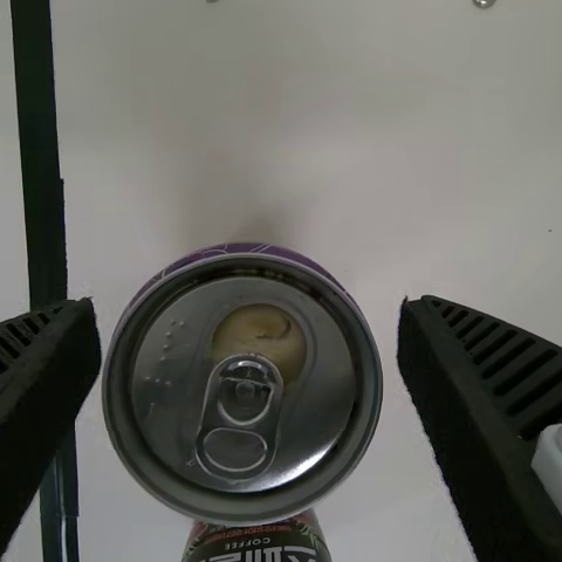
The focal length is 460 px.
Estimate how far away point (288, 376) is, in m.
0.091
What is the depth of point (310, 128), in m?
0.234
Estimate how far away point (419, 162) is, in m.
0.240
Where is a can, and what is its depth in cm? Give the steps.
Position in the image: (242, 383)
Endpoints: (128, 467), (353, 302)
Apparent span = sqrt((353 - 128)**2 + (467 - 302)**2) = 279 px
True span ~ 5.5 cm
Distance from the camera = focal length * true span / apparent span = 460 * 5.5 / 279 = 9.1 cm
